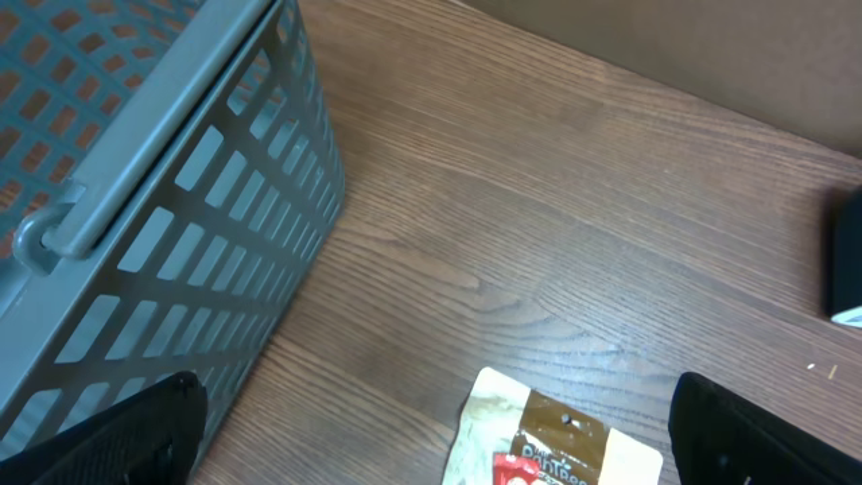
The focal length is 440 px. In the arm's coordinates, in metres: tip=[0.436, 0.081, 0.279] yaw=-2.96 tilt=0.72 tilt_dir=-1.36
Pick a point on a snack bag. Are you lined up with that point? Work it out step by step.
Snack bag: at (519, 425)
Going straight down, the gripper lands at: (438, 372)
Offset right in the image ≈ 0.065 m
Offset up in the image ≈ -0.039 m
Image right, in the arm's axes = (cos(yaw), sin(yaw)) = (cos(-2.96), sin(-2.96)) = (-0.984, -0.181)
Image up, in the arm's axes = (-sin(yaw), cos(yaw)) = (0.181, -0.984)
Move = offset right × image right + offset up × image up = 0.065 × (-0.984, -0.181) + (-0.039) × (0.181, -0.984) = (-0.071, 0.027) m
Goal = tip + move = (0.436, 0.081) + (-0.071, 0.027) = (0.365, 0.108) m
Length of the move = √((-0.071)² + 0.027²) = 0.076 m
Lined up (within 0.02 m)? 0.076 ≥ 0.02, so no
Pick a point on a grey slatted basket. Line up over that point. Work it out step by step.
Grey slatted basket: at (169, 244)
Going straight down, the gripper lands at: (438, 372)
Offset right in the image ≈ -0.107 m
Offset up in the image ≈ 0.052 m
Image right, in the arm's axes = (cos(yaw), sin(yaw)) = (cos(-2.96), sin(-2.96)) = (-0.984, -0.181)
Image up, in the arm's axes = (-sin(yaw), cos(yaw)) = (0.181, -0.984)
Move = offset right × image right + offset up × image up = -0.107 × (-0.984, -0.181) + 0.052 × (0.181, -0.984) = (0.115, -0.032) m
Goal = tip + move = (0.436, 0.081) + (0.115, -0.032) = (0.551, 0.049) m
Length of the move = √(0.115² + (-0.032)²) = 0.119 m
Lined up to begin with (within 0.02 m)? 0.119 ≥ 0.02, so no
